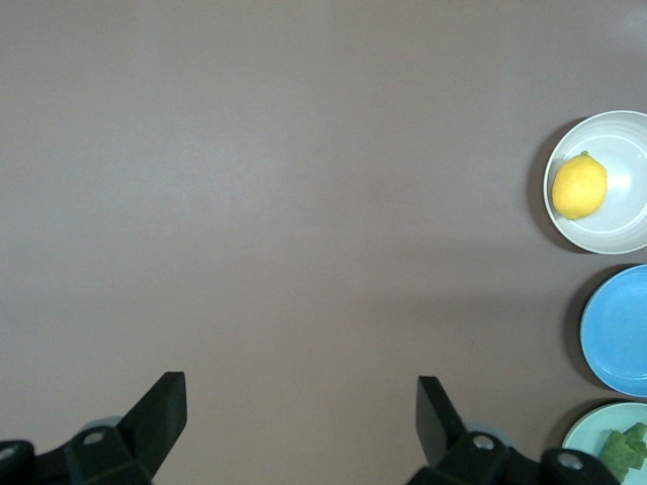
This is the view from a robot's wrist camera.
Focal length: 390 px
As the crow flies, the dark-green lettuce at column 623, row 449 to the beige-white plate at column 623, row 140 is 46 cm.
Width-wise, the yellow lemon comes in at 7 cm.
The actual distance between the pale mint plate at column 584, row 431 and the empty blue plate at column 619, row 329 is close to 16 cm.
